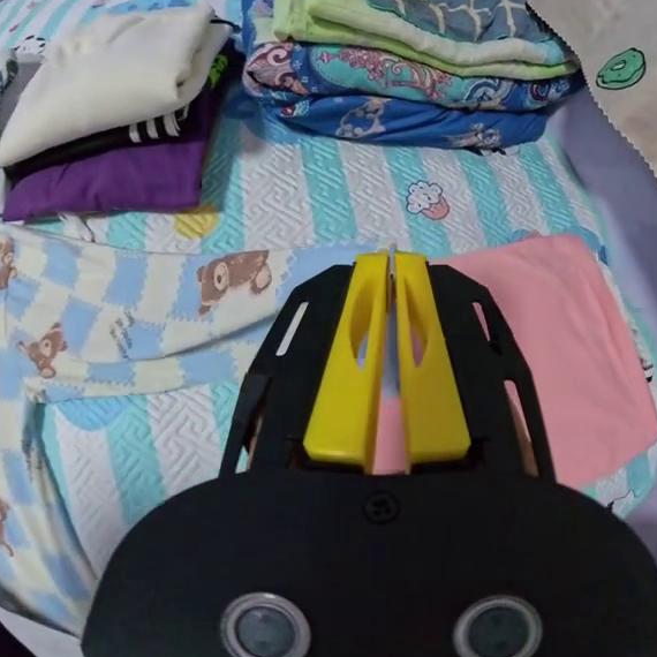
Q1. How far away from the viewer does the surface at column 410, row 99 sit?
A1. Approx. 0.393 m

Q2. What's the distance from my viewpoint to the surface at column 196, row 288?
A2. Approx. 0.380 m

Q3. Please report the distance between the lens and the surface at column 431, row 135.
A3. Approx. 0.442 m

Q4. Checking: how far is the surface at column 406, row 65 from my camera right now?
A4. Approx. 0.339 m

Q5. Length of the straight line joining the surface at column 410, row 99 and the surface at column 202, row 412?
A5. Approx. 0.507 m

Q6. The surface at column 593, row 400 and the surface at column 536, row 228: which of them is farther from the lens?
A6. The surface at column 536, row 228

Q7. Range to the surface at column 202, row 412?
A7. Approx. 0.362 m

